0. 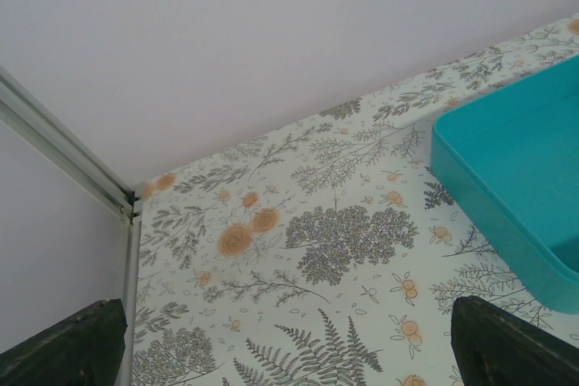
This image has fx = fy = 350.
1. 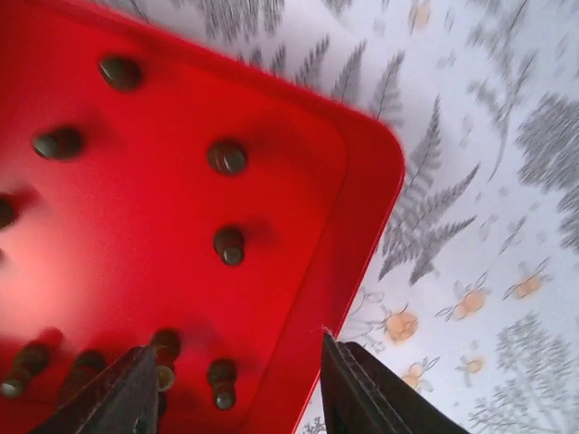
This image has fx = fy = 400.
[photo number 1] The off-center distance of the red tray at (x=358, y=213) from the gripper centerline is 5 cm right.
